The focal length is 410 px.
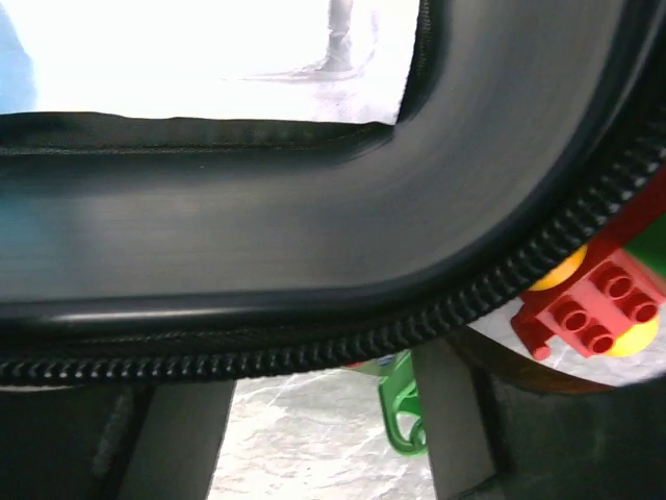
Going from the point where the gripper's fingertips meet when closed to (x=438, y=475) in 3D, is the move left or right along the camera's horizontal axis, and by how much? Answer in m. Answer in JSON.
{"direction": "right", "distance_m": 0.030}

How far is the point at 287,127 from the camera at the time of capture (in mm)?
107

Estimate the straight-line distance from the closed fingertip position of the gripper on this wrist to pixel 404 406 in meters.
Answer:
0.059

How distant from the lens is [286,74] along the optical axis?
96mm

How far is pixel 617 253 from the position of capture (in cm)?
12.0

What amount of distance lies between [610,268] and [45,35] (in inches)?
6.24

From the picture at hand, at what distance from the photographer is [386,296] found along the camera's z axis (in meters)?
0.052

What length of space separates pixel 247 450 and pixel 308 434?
3.1 cm

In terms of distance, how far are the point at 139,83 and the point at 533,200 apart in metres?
0.090

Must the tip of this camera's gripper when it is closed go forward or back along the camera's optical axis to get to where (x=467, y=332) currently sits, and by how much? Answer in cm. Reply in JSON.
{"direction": "back", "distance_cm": 4.8}

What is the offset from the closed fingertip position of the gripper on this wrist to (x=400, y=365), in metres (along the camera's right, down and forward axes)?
(0.030, 0.031, 0.022)

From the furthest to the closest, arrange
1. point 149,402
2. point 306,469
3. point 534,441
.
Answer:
point 306,469
point 149,402
point 534,441

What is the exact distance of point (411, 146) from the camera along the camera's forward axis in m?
0.088

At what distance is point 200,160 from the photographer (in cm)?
10.1

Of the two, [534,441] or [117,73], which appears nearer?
[534,441]

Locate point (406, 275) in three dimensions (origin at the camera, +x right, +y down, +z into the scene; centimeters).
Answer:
(0.8, 0.4, 5.2)

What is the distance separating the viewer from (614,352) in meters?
0.142

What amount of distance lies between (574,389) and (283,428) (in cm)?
15.5

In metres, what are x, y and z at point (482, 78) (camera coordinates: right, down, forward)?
(0.025, -0.030, 0.072)

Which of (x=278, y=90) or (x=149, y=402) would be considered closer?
(x=149, y=402)

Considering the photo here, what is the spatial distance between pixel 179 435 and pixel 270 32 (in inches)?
3.55

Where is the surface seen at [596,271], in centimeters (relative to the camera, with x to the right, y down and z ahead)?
(7.8, 0.7, 12.4)

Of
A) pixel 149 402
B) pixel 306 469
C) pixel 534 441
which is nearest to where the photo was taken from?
pixel 534 441

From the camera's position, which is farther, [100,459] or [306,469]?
[306,469]

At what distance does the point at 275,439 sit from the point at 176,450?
115 mm

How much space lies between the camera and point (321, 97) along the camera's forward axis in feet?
0.333

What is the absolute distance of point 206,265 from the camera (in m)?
0.057
